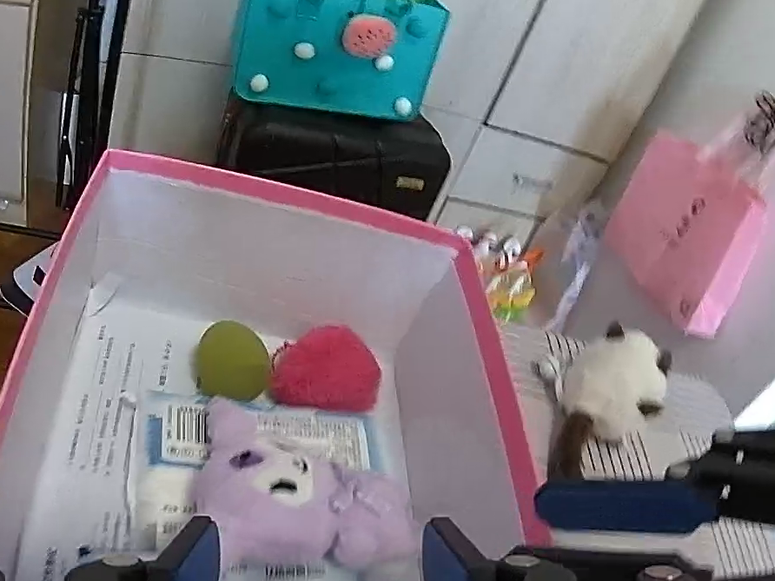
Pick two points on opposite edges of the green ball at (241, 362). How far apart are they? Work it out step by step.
True size ≈ 4.4 cm
Edge pixels: (192, 354), (272, 367)
Size in pixels = √((272 - 192)² + (367 - 354)²) = 81 px
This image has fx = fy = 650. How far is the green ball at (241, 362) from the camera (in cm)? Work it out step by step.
Distance from the camera = focal length · true size / size in pixels = 650 · 4.4 / 81 = 35.3 cm
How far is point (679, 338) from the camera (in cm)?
104.4
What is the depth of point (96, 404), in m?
0.33
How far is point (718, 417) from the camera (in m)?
0.53
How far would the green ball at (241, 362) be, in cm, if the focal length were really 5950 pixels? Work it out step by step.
Distance from the camera = focal length · true size / size in pixels = 5950 · 4.4 / 81 = 323.2 cm
